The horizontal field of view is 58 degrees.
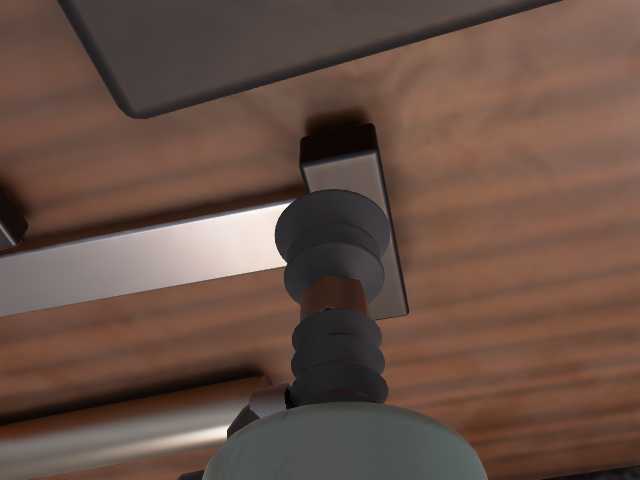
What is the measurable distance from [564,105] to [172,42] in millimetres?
139

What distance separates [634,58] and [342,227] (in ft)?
0.49

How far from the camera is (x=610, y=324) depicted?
0.947 ft

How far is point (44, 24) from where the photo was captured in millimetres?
190

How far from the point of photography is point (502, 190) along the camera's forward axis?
0.23m

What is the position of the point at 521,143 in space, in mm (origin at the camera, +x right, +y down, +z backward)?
(77, -37, -221)

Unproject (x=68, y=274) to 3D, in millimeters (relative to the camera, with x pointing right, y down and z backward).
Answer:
(-109, 15, -250)

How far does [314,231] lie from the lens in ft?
0.37

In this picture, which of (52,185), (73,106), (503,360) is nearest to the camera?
(73,106)

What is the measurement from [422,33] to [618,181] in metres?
0.11

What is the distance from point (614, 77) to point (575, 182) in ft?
0.15

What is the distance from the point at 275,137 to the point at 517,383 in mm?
200

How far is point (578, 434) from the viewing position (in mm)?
354

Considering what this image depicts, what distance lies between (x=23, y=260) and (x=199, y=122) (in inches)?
3.99

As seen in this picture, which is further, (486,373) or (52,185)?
(486,373)

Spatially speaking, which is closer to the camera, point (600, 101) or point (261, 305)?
point (600, 101)

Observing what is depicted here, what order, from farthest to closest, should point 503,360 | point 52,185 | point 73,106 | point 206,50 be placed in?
1. point 503,360
2. point 52,185
3. point 73,106
4. point 206,50

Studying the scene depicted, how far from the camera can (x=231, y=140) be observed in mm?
219

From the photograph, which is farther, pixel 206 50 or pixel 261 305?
pixel 261 305

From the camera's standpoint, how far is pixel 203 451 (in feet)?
1.19

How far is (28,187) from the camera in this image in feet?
0.76

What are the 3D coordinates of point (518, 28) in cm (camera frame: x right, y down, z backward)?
(6.6, -7.0, -19.3)

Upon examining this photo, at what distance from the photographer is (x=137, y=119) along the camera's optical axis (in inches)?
8.38
